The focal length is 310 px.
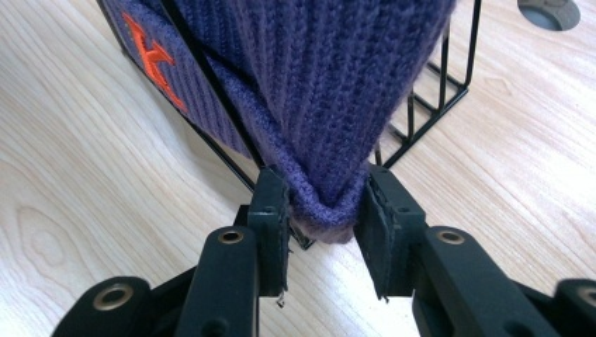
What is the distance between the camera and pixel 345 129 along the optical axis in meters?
0.068

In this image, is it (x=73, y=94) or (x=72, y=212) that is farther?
(x=73, y=94)

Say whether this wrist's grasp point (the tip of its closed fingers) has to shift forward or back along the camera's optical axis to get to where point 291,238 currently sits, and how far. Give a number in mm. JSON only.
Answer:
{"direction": "forward", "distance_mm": 62}

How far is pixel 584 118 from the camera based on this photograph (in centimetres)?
21.0

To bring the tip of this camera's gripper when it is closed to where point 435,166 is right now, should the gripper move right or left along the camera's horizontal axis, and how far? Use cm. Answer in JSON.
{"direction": "right", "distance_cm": 7.8}

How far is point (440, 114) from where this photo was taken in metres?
0.204

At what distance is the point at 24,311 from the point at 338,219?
182 mm

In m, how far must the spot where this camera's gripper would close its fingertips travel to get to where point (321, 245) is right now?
0.072

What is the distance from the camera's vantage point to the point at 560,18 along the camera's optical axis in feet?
0.814

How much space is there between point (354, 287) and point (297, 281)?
0.031 metres

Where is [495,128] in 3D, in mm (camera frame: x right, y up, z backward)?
(133, 27, -205)

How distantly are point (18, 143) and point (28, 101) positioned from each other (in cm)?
3.2

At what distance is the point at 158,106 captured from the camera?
0.205m

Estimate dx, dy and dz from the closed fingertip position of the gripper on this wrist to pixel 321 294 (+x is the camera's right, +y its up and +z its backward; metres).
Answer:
(0.004, -0.061, -0.052)

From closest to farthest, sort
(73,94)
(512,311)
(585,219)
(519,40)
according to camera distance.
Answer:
(512,311) < (585,219) < (73,94) < (519,40)

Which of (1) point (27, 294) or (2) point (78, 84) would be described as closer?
(1) point (27, 294)

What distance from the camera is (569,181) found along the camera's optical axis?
0.191 metres

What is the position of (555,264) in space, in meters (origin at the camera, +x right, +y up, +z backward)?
(0.146, -0.055, -0.172)

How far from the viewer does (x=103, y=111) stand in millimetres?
203

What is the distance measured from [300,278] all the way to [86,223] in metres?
0.127

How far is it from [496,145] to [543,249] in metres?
0.068

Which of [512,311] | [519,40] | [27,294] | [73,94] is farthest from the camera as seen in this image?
[519,40]

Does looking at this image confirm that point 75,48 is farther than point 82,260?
Yes

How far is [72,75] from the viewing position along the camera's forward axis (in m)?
0.213

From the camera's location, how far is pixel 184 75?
0.130m

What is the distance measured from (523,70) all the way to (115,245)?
29.8cm

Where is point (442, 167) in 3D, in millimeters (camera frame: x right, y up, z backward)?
(91, 0, -193)
